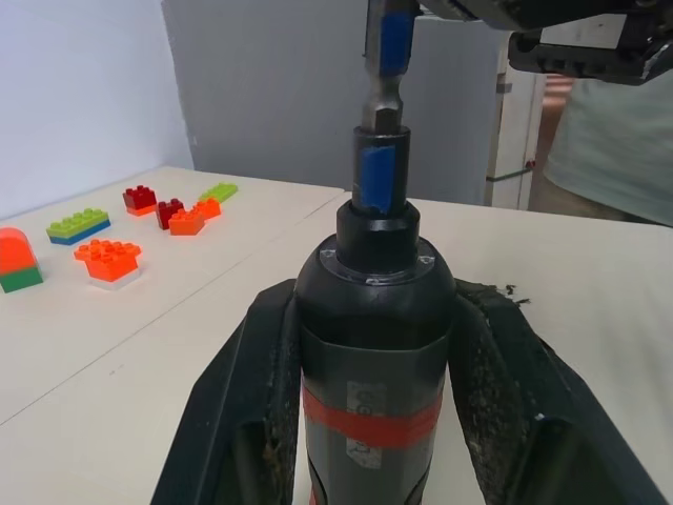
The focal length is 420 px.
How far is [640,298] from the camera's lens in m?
0.329

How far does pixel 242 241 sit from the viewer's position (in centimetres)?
45.8

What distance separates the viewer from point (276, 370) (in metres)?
0.065

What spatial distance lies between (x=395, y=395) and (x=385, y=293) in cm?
2.2

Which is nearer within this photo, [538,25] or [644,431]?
[538,25]

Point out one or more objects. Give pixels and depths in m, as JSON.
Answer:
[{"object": "electric screwdriver", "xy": [375, 317], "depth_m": 0.074}]

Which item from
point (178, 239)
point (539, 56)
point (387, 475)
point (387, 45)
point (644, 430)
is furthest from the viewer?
point (178, 239)

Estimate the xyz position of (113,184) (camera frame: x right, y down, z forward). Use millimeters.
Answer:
(-386, -119, 707)

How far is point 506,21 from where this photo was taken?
0.241ft

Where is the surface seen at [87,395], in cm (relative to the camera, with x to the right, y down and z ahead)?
(-15.6, 8.7, 25.6)

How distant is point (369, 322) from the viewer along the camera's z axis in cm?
7.4

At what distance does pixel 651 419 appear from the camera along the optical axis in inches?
8.94

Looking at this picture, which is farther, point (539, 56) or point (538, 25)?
point (539, 56)

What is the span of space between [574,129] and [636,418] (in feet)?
2.620

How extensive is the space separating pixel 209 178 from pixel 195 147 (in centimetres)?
19.3

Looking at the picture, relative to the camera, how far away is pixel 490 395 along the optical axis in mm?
68

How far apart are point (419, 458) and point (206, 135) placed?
33.05 inches

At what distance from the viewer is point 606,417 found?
6.2 centimetres
